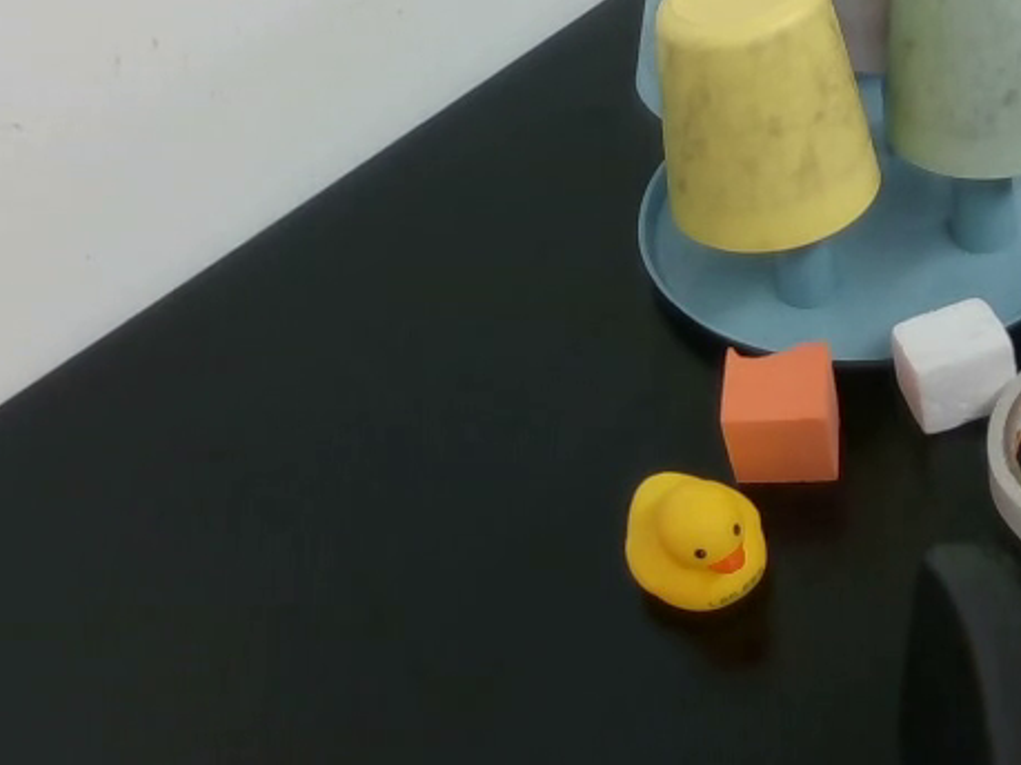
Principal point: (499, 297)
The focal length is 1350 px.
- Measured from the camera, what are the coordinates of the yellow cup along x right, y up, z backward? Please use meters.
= (0.099, 0.047, -0.489)
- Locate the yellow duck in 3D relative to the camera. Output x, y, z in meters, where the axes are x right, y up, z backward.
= (0.066, -0.079, -0.457)
